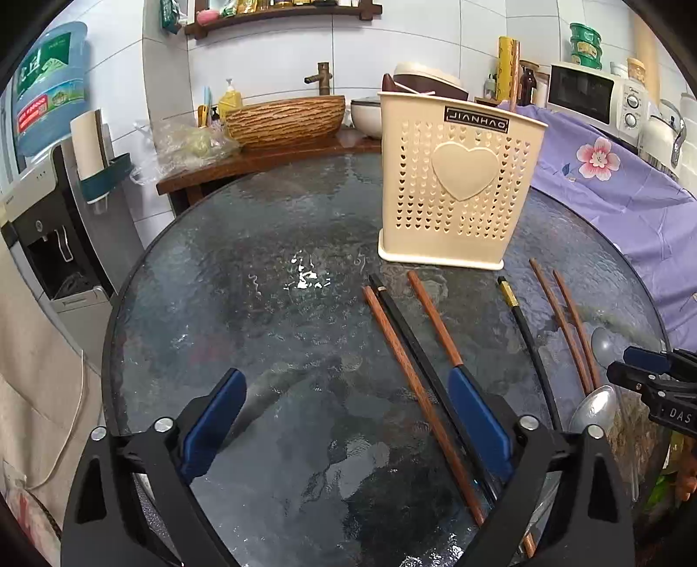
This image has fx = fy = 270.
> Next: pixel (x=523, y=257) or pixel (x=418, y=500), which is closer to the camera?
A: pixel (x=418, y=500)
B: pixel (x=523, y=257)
A
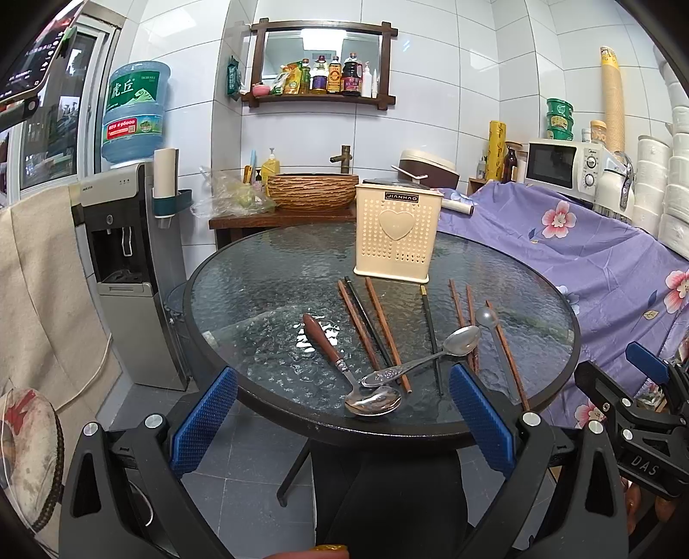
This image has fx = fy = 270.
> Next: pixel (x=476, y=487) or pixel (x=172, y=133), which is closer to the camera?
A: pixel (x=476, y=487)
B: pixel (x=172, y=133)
A
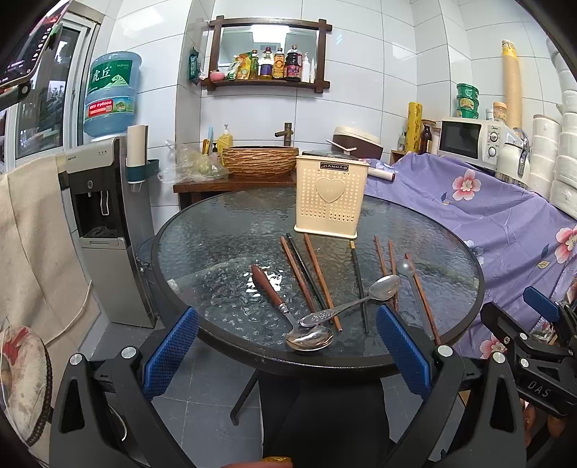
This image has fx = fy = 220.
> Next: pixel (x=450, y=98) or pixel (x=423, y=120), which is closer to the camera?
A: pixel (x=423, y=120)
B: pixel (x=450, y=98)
B
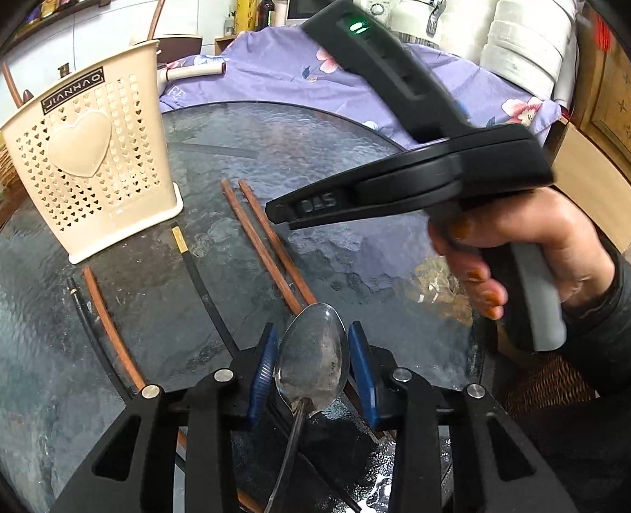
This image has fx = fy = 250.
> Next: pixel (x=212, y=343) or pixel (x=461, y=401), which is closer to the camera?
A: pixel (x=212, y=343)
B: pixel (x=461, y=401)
B
